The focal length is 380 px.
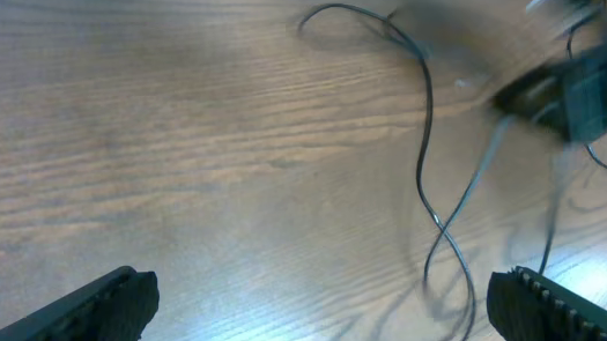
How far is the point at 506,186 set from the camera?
20.99 inches

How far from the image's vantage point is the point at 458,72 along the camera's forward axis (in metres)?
0.54

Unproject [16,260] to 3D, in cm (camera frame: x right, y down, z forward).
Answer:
(-23.8, 7.5, 32.8)

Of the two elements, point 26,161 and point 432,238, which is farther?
point 432,238

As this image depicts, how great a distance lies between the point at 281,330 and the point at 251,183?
0.504 ft

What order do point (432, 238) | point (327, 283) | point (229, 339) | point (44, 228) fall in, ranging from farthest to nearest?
point (432, 238)
point (327, 283)
point (229, 339)
point (44, 228)

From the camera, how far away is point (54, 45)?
367mm

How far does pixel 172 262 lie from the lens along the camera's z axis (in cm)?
36.7

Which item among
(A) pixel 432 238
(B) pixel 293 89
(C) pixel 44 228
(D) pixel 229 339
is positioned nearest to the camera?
(C) pixel 44 228

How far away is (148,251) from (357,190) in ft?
0.76

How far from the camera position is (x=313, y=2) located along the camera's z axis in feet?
1.57

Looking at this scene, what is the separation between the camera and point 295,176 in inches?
16.73

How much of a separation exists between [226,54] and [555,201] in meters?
0.53

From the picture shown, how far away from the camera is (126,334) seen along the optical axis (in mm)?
87

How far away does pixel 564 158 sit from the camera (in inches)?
23.21

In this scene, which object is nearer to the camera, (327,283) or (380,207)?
(327,283)

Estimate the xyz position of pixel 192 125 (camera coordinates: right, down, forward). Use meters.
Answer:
(-0.115, -0.047, 0.397)

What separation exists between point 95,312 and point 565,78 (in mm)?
346

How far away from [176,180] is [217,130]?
2.68 inches

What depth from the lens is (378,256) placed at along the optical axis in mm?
442

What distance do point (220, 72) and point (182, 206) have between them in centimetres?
15.2

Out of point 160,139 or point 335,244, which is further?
point 335,244

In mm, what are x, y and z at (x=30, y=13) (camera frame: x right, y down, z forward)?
(-259, -150, 365)
